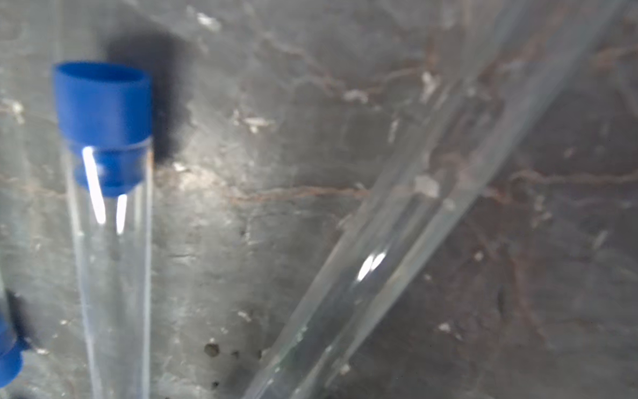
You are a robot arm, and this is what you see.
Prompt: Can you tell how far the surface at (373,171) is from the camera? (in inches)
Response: Its depth is about 2.8 in.

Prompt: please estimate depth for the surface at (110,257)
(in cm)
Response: The camera is 7.8 cm from the surface at (110,257).

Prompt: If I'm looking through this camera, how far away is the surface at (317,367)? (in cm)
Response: I'd estimate 9.1 cm.

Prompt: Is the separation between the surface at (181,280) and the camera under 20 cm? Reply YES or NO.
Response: YES

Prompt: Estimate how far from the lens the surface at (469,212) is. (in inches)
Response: Estimated at 2.9 in.

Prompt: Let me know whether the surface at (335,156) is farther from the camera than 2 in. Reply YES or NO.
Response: YES

